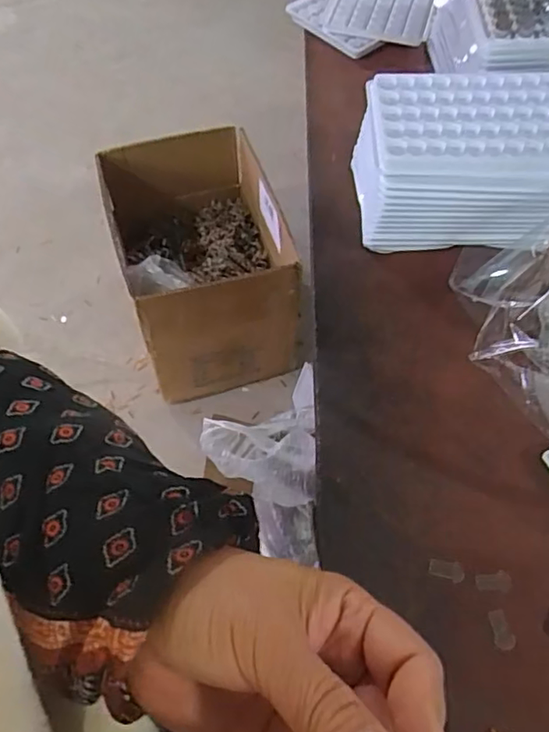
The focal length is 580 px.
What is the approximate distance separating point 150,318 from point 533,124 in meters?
0.691

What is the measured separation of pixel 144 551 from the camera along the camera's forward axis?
21.2 centimetres

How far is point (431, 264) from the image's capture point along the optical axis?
393 mm

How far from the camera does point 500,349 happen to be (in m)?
0.280

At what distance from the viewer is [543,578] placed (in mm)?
284

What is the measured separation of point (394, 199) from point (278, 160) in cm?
117.5

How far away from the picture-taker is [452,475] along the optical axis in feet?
1.032

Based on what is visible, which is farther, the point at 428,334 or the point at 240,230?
the point at 240,230

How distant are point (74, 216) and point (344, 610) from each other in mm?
1417

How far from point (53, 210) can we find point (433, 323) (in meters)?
1.353

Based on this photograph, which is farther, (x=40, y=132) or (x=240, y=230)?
(x=40, y=132)

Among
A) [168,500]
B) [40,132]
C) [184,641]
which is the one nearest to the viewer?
[184,641]

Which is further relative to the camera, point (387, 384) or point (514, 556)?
point (387, 384)

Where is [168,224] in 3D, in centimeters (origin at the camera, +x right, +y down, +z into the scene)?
(-22.1, -29.3, 121.9)

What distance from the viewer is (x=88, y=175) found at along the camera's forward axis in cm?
159.7

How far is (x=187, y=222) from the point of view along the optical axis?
128.2 cm

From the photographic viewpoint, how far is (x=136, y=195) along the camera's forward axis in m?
1.188

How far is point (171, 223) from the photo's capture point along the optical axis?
1.229 metres

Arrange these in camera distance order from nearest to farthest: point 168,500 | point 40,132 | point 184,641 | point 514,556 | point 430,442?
point 184,641
point 168,500
point 514,556
point 430,442
point 40,132

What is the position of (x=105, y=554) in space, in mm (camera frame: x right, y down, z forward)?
(-62, 69, 212)

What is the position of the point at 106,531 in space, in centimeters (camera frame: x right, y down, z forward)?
(-6.3, 6.2, 21.7)

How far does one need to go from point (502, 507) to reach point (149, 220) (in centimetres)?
105.4

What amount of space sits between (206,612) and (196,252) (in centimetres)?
104.5
